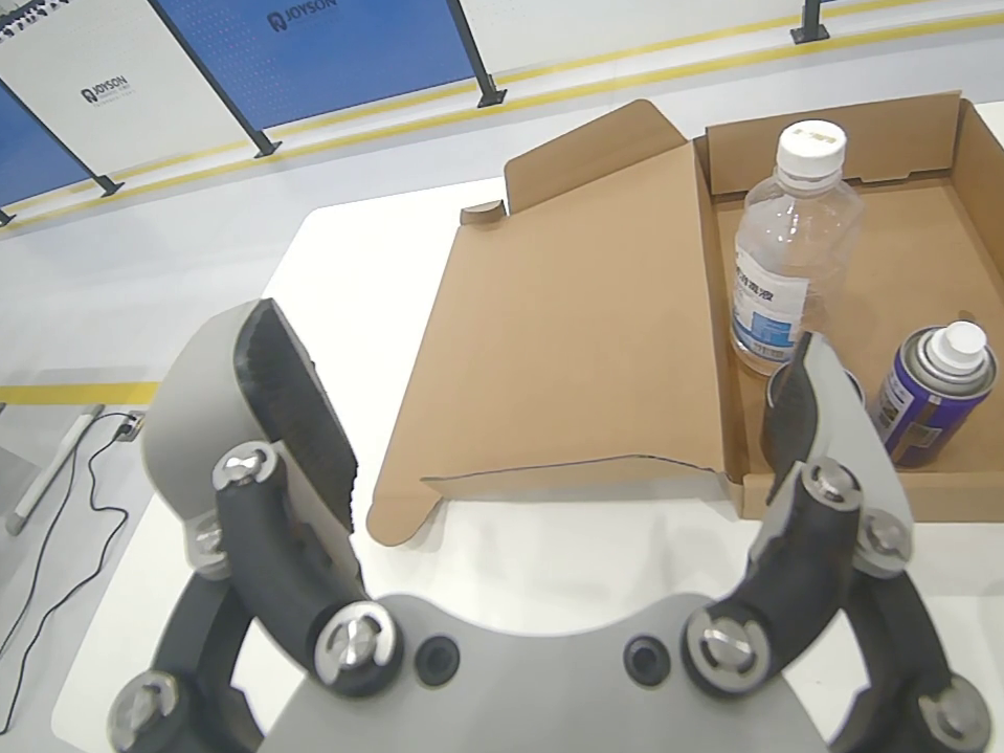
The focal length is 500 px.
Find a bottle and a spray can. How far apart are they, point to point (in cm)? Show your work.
Bottle: pixel (800, 221), depth: about 25.3 cm
Spray can: pixel (944, 371), depth: about 23.2 cm
Difference in the image plane: about 9.6 cm
Depth difference = 25.3 - 23.2 = 2.1 cm
Distance = sqrt(difference in the image plane^2 + depth difference^2) = sqrt(9.6^2 + 2.1^2) = 9.8 cm
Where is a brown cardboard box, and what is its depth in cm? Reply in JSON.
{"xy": [577, 355], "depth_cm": 37.2}
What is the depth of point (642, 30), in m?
2.217
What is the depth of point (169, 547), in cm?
42.2
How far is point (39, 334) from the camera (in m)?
2.301
